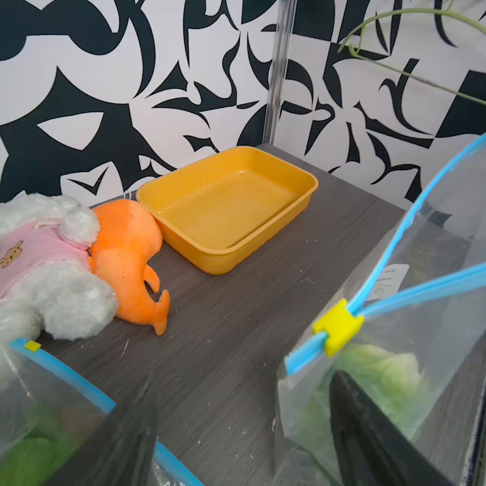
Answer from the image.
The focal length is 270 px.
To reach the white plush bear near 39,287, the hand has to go left.
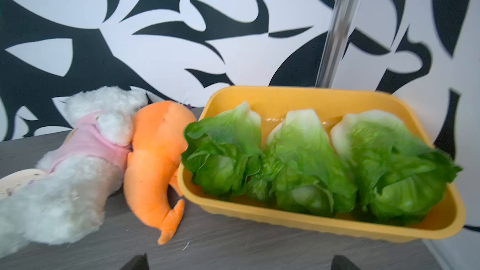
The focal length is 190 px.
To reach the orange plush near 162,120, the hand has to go left.
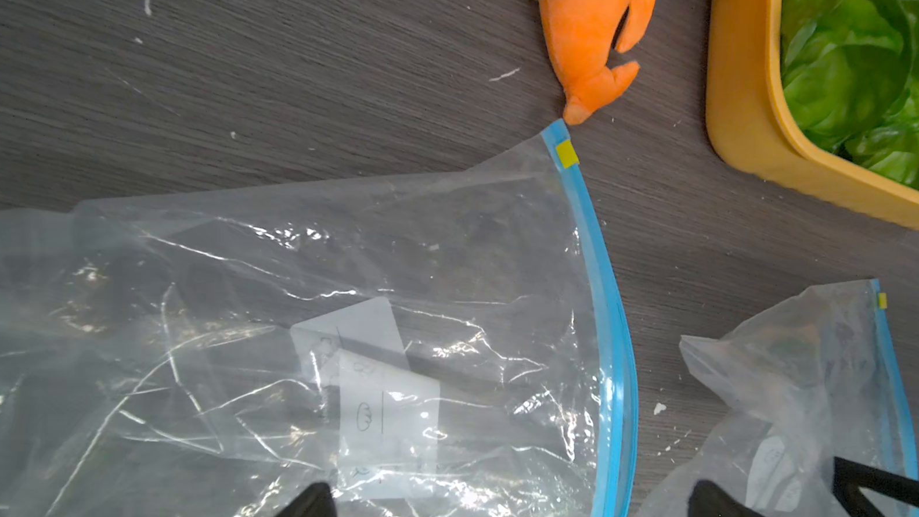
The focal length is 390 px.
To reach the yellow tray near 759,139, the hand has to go right.
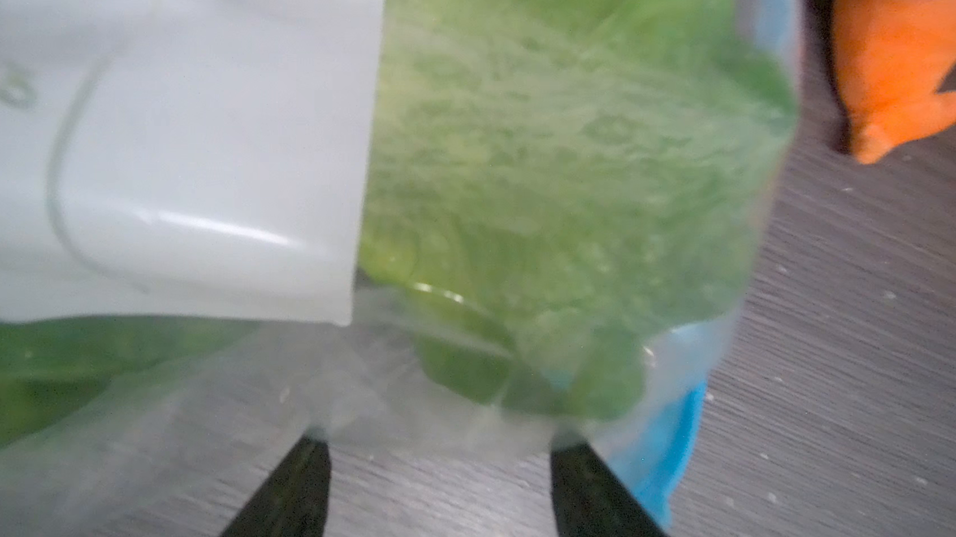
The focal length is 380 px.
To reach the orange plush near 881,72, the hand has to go right.
